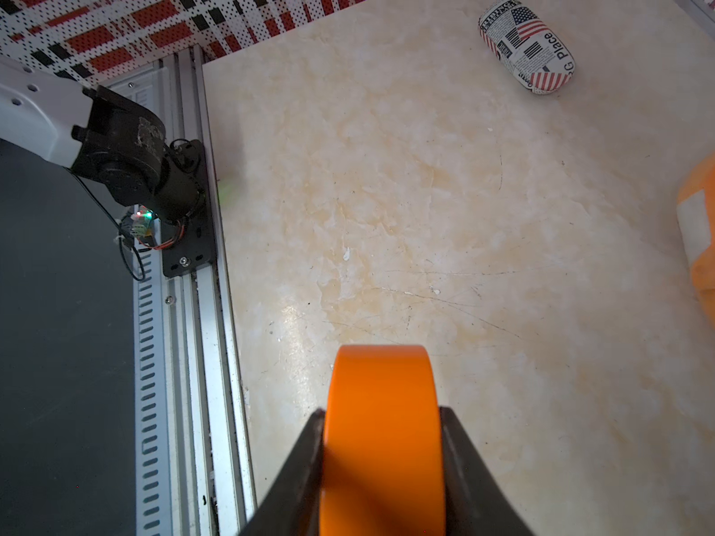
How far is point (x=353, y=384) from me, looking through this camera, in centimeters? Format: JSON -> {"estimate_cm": 8.9}
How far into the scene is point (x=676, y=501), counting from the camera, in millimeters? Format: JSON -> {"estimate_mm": 244}
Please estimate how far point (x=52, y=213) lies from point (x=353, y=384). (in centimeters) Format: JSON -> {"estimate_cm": 63.8}
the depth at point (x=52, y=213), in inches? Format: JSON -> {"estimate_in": 19.8}
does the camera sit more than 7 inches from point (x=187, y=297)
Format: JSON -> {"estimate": true}
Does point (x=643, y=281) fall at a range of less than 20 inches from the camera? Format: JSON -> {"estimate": true}
